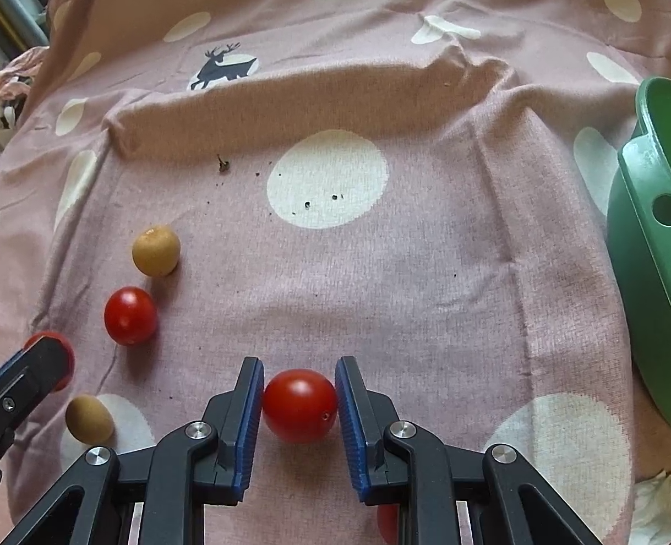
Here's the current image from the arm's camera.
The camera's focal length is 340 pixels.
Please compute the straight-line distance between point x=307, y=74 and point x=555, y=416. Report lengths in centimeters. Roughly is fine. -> They're about 22 cm apart.
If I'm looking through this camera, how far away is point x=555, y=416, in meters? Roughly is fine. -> Close to 0.10 m.
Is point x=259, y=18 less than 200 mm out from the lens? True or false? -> False
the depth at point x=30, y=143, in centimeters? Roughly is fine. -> It's about 28 cm away.
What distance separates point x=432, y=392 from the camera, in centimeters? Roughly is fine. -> It's roughly 13 cm from the lens.
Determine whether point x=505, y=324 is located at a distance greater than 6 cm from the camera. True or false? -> True
